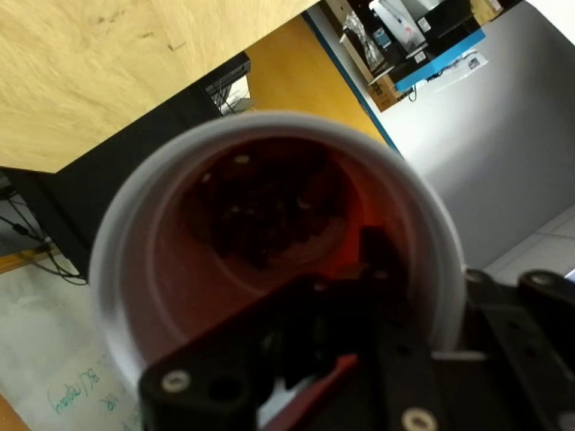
3D dist the point at (512, 201) to the point at (539, 358) (meters): 3.5
nearest pick (the point at (539, 358), the point at (512, 201)): point at (539, 358)
range to the point at (501, 35) (meters): 3.1
direct distance the point at (495, 37)–the point at (357, 230) (meters): 3.5
